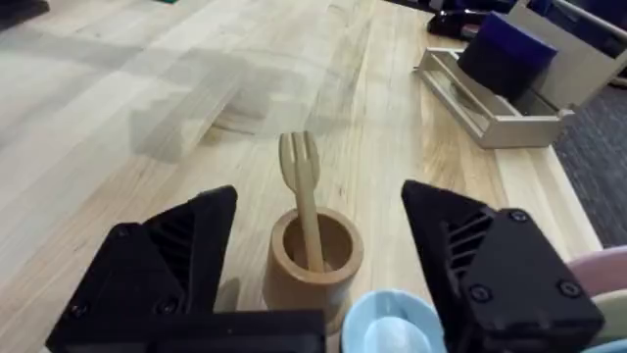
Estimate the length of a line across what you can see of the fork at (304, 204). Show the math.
Real span ≈ 8.9 cm
Endpoints: (295, 131), (313, 269)
Apparent span = √((313 − 295)² + (269 − 131)²) = 139 px
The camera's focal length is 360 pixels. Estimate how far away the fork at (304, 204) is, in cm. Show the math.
Distance from the camera = focal length × real span / apparent span = 360 × 8.9 / 139 = 23.1 cm
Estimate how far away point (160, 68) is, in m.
0.43
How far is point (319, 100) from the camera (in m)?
0.44
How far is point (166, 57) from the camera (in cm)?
44.7
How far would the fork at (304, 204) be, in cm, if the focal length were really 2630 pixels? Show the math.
Distance from the camera = focal length × real span / apparent span = 2630 × 8.9 / 139 = 168.4 cm
